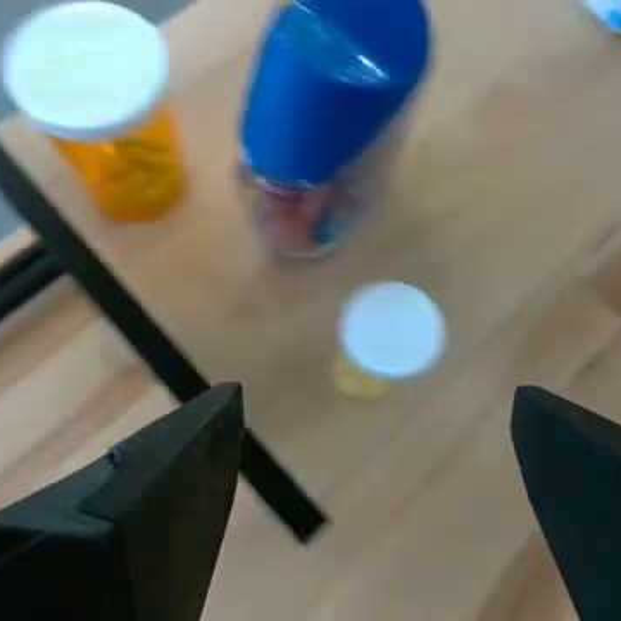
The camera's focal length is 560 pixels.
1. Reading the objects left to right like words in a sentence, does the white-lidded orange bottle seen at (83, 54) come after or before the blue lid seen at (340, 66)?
before
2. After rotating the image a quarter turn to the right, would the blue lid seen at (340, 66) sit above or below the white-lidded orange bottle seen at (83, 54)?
below
